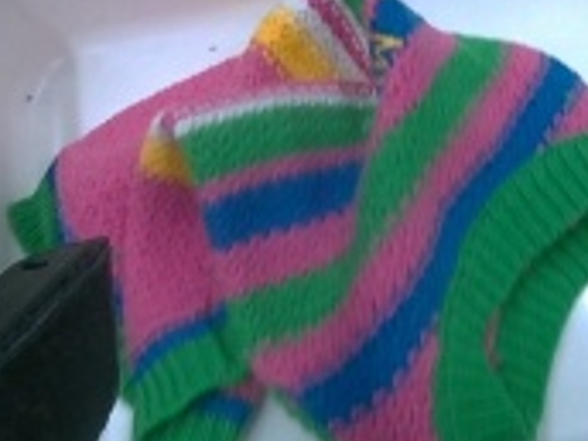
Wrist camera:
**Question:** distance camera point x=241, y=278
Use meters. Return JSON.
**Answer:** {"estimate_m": 0.197}

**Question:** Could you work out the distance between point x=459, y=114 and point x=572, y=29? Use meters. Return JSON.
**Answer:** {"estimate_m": 0.089}

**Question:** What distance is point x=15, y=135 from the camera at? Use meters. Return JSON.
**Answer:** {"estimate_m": 0.261}

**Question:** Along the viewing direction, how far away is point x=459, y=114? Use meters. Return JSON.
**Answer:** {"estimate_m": 0.216}

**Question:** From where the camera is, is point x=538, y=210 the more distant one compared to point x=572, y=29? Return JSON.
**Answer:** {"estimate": false}

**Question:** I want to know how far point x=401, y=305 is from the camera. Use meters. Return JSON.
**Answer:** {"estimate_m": 0.193}

